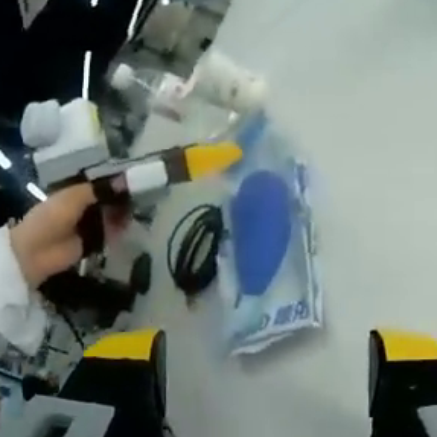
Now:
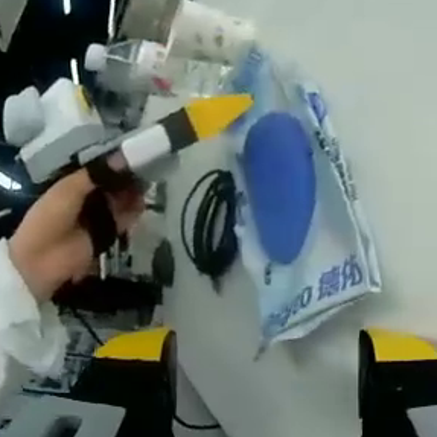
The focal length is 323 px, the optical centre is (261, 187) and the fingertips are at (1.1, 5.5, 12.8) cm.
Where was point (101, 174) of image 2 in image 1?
[103, 191]
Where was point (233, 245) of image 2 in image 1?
[212, 271]
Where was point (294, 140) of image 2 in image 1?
[279, 198]
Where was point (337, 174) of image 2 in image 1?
[304, 234]
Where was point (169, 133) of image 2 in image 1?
[168, 170]
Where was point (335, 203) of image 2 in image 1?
[300, 255]
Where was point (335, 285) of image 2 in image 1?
[288, 317]
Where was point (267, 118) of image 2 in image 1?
[260, 173]
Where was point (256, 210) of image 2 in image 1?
[237, 247]
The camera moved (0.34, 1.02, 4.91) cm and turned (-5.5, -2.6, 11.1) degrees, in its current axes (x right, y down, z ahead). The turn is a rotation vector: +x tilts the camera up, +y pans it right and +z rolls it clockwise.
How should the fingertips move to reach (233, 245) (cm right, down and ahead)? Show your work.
Match in image 1: (212, 271)
Lens distortion: small
With the camera's turn undone = (212, 271) rotated by (5.5, 2.6, -11.1) degrees = (241, 245)
Parallax in x = 241 - 233 = 8 px, too small to triangulate
Depth ≈ 27.7 cm
Right of the camera = (x - centre x) * depth / focal length = (233 - 261) * 27.7 / 323 = -2.4 cm
Down from the camera = (y - centre y) * depth / focal length = (245 - 187) * 27.7 / 323 = 5.0 cm
From the fingertips = (right, down, depth) - fingertips = (-2.4, 5.0, 27.7) - (1.1, 5.5, 12.8) = (-3.5, -0.5, 14.9) cm
Would closing now pinch that exact spot? no
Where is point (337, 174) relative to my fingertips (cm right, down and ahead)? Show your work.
Match in image 1: (304, 234)
Lens distortion: small
With the camera's turn undone = (304, 234) rotated by (5.5, 2.6, -11.1) degrees = (324, 193)
Parallax in y = 193 - 174 = 19 px
Pixels from centre = 193 - 187 = 6 px
Depth = (focal length * move down - pixels from centre * move ahead) / parallax = (323 * 1.02 - 6 * 4.91) / 19 = (329.46 - 29.46) / 19 = 300 / 19 = 15.8 cm
Right of the camera = (x - centre x) * depth / focal length = (337 - 261) * 15.8 / 323 = 3.7 cm
Down from the camera = (y - centre y) * depth / focal length = (174 - 187) * 15.8 / 323 = -0.6 cm
From the fingertips = (right, down, depth) - fingertips = (3.7, -0.6, 15.8) - (1.1, 5.5, 12.8) = (2.6, -6.1, 3.0) cm
Would closing now pinch that exact spot? no
